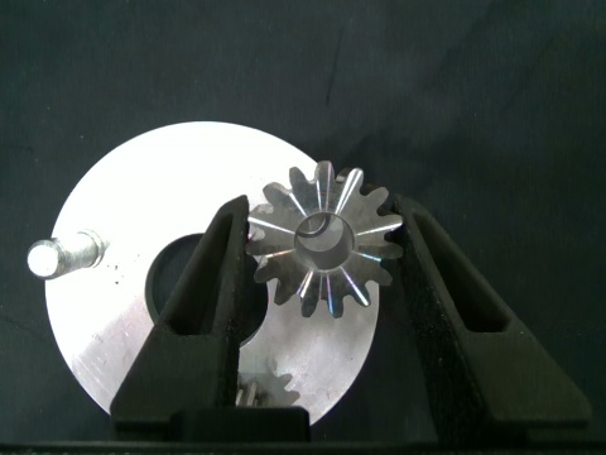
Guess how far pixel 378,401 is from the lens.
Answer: 17 cm
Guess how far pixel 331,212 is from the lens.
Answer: 11 cm
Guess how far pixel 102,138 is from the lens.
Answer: 16 cm
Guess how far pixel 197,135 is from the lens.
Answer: 15 cm
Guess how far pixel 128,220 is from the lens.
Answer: 16 cm
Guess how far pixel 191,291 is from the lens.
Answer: 9 cm
